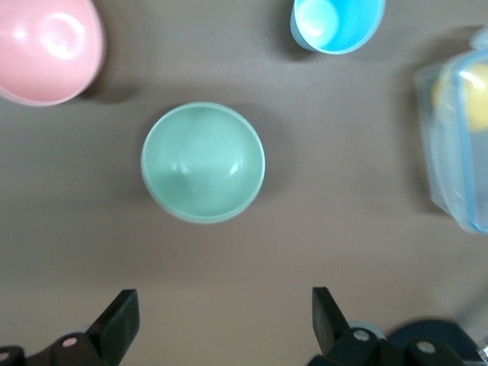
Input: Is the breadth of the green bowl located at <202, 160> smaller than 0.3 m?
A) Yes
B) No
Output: A)
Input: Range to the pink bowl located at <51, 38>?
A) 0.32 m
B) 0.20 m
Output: A)
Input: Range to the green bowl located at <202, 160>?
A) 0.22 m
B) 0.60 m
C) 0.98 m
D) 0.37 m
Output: D)
